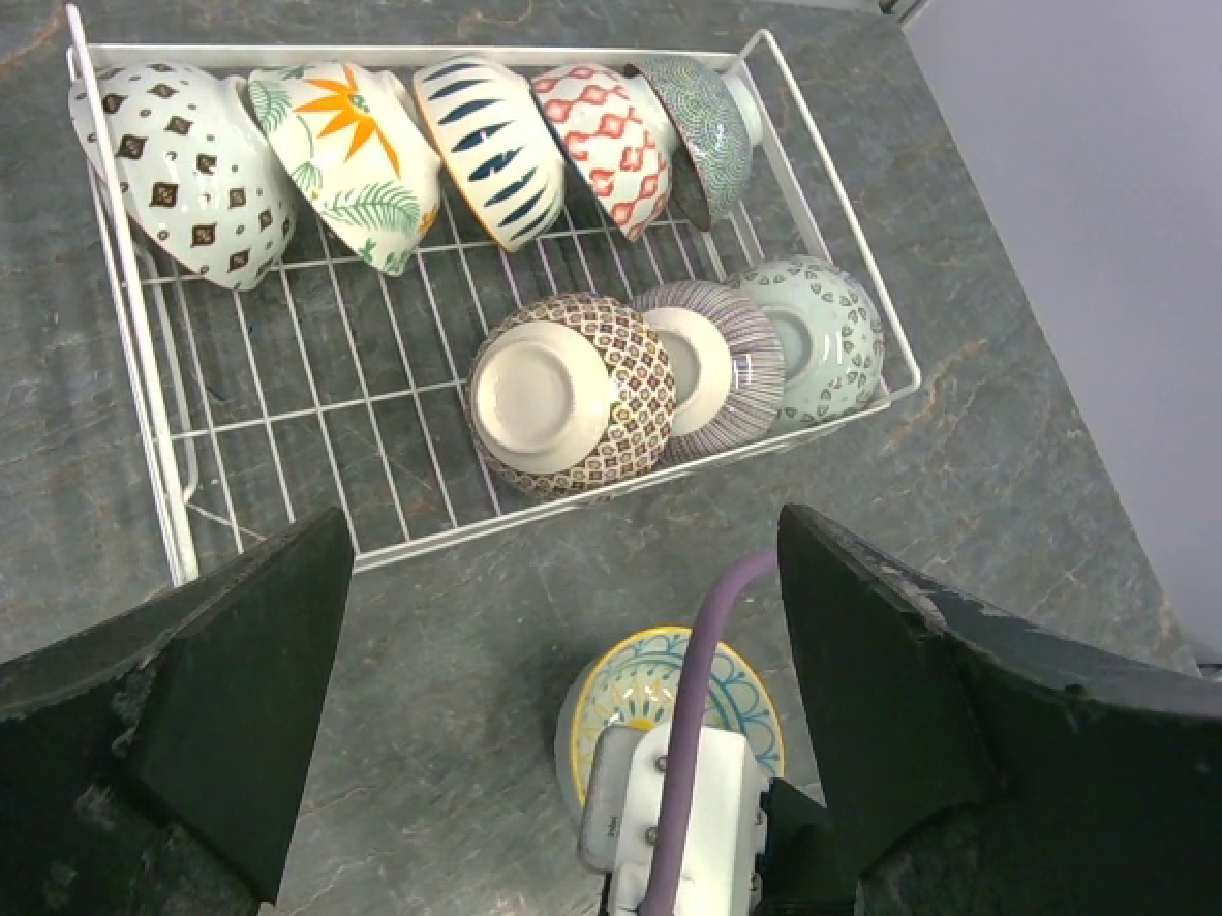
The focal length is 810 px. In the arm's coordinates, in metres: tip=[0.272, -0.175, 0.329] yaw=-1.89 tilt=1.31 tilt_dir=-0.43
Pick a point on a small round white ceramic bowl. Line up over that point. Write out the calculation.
Small round white ceramic bowl: pixel (484, 120)
Spot straight below the gripper: (335, 678)
Error right in the picture ≈ 0.029 m
Error up in the picture ≈ 0.260 m
Picture right, in the arm's axes = (cos(yaw), sin(yaw)) = (cos(-1.89), sin(-1.89)) = (-0.314, -0.949)
Picture up, in the arm's axes = (-sin(yaw), cos(yaw)) = (0.949, -0.314)
Move = error right × picture right + error up × picture up = 0.029 × (-0.314, -0.949) + 0.260 × (0.949, -0.314) = (0.238, -0.109) m
New position = tip + move = (0.272, -0.175) + (0.238, -0.109) = (0.510, -0.284) m
Distance to move = √(0.238² + (-0.109)²) = 0.262 m
Lined up already (within 0.02 m)? 0.262 ≥ 0.02, so no
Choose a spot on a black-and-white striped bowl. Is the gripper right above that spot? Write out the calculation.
Black-and-white striped bowl: pixel (747, 418)
Spot straight below the gripper: (335, 678)
Error right in the picture ≈ 0.188 m
Error up in the picture ≈ 0.130 m
Picture right, in the arm's axes = (cos(yaw), sin(yaw)) = (cos(-1.89), sin(-1.89)) = (-0.314, -0.949)
Picture up, in the arm's axes = (-sin(yaw), cos(yaw)) = (0.949, -0.314)
Move = error right × picture right + error up × picture up = 0.188 × (-0.314, -0.949) + 0.130 × (0.949, -0.314) = (0.064, -0.219) m
New position = tip + move = (0.272, -0.175) + (0.064, -0.219) = (0.336, -0.394) m
Distance to move = √(0.064² + (-0.219)²) = 0.228 m
Lined up (within 0.02 m)? 0.228 ≥ 0.02, so no
